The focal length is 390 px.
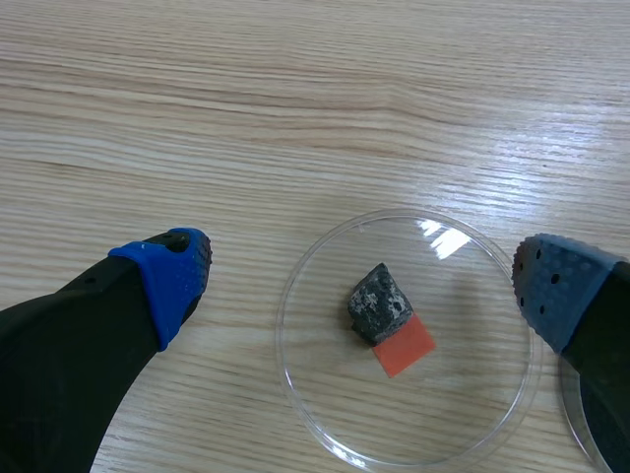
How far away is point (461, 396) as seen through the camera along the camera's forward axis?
0.145m

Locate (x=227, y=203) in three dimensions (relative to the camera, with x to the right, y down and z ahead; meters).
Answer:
(-0.038, -0.017, 0.163)

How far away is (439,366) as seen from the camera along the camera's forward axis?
14.7 centimetres

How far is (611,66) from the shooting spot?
159mm

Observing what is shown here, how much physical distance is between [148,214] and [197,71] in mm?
68

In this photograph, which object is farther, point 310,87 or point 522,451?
point 310,87

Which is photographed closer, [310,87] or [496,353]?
[496,353]

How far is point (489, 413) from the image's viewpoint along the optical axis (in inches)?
5.63

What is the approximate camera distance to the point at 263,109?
0.168 metres

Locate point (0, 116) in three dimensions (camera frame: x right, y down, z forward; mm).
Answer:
(-147, -59, 177)

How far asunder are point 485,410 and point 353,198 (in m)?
0.095

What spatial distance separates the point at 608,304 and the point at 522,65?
124mm

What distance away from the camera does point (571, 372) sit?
0.143 metres

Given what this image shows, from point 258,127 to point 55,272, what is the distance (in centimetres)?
10.7

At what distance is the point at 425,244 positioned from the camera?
15.4cm

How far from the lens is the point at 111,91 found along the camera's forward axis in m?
0.175

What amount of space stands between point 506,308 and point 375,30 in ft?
0.426

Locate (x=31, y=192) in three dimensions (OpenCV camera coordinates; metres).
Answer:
(-0.127, -0.023, 0.170)

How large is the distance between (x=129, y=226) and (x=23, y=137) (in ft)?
0.225

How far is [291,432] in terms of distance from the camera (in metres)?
0.147
